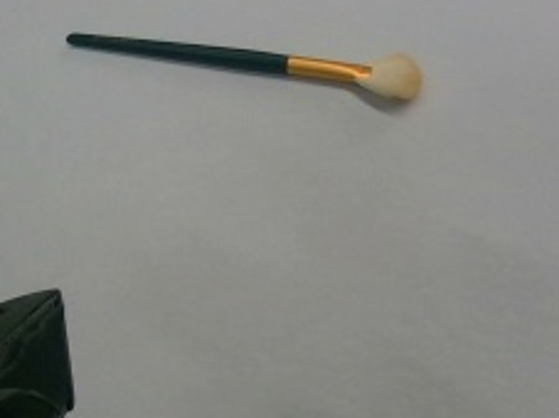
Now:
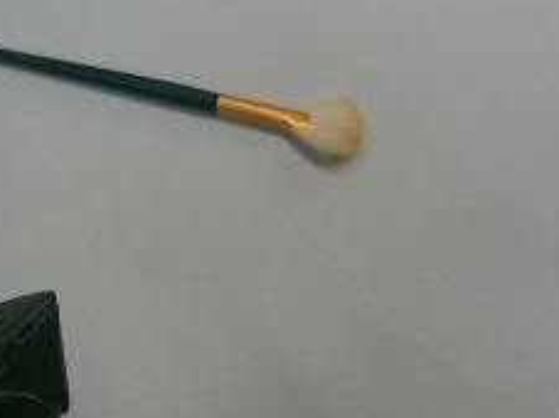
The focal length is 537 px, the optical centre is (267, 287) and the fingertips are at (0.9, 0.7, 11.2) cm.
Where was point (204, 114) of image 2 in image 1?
[275, 76]
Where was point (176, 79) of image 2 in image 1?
[250, 47]
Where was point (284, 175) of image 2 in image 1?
[345, 125]
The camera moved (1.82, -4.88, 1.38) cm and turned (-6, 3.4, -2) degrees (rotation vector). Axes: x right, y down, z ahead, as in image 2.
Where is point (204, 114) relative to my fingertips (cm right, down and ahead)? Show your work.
In image 1: (275, 76)
Lens distortion: small
Without the rotation = (275, 76) rotated by (6, -3.4, 2) degrees = (251, 8)
Parallax in y = 8 - 114 = -106 px
Pixels from centre = 8 - 287 = -279 px
Depth = (focal length · move down - pixels from centre · move ahead) / parallax = (537 · (-4.88) - (-279) · 1.38) / (-106) = (-2620.56 - (-385.02)) / (-106) = -2235.54 / (-106) = 21.1 cm
Right of the camera = (x - centre x) · depth / focal length = (204 - 267) · 21.1 / 537 = -2.5 cm
Down from the camera = (y - centre y) · depth / focal length = (114 - 287) · 21.1 / 537 = -6.8 cm
Offset = (right, down, depth) - fingertips = (-2.5, -6.8, 21.1) - (0.9, 0.7, 11.2) = (-3.4, -7.5, 9.9) cm
Would closing now pinch that exact spot? no
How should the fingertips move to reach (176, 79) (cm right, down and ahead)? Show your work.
In image 1: (250, 47)
Lens distortion: small
Without the rotation = (250, 47) rotated by (6, -3.4, 2) degrees = (226, -26)
Parallax in y = -26 - 79 = -105 px
Pixels from centre = -26 - 287 = -313 px
Depth = (focal length · move down - pixels from centre · move ahead) / parallax = (537 · (-4.88) - (-313) · 1.38) / (-105) = (-2620.56 - (-431.94)) / (-105) = -2188.62 / (-105) = 20.8 cm
Right of the camera = (x - centre x) · depth / focal length = (176 - 267) · 20.8 / 537 = -3.5 cm
Down from the camera = (y - centre y) · depth / focal length = (79 - 287) · 20.8 / 537 = -8.1 cm
Offset = (right, down, depth) - fingertips = (-3.5, -8.1, 20.8) - (0.9, 0.7, 11.2) = (-4.4, -8.8, 9.6) cm
Would closing now pinch that exact spot? no
